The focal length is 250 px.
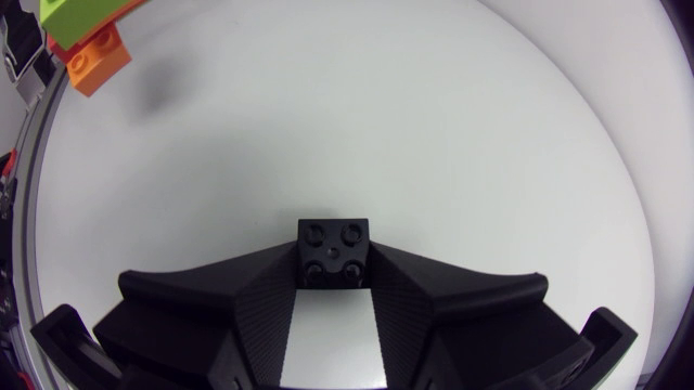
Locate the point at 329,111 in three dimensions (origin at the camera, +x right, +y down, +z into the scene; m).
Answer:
(-0.007, -0.054, 0.180)

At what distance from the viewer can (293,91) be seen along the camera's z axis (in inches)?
7.32

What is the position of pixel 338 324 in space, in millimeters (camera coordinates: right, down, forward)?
(1, 76, 118)

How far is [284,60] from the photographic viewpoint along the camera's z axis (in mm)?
204

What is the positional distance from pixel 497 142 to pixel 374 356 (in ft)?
0.641

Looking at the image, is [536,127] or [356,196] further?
[536,127]

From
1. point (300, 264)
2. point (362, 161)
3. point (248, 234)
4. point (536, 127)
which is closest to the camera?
point (300, 264)

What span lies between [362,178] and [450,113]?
10.7 cm

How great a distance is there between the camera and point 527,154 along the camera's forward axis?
186 mm

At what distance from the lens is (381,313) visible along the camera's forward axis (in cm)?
8.0

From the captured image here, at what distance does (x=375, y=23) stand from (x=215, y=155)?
0.239m

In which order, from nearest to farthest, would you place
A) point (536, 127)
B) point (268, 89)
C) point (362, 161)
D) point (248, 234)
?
point (248, 234), point (362, 161), point (268, 89), point (536, 127)

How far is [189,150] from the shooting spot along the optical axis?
155mm

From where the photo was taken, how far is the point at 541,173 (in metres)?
0.178

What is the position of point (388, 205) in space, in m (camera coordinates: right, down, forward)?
(0.032, 0.014, 0.151)

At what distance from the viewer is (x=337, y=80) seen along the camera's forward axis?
0.196 m

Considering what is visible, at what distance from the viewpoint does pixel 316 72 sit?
199mm

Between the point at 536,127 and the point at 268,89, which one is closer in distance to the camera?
the point at 268,89

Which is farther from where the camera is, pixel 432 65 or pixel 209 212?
pixel 432 65

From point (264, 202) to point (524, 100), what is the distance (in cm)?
30.6

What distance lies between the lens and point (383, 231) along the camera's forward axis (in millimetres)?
143

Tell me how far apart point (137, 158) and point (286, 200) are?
0.132m

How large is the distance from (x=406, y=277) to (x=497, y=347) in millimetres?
31
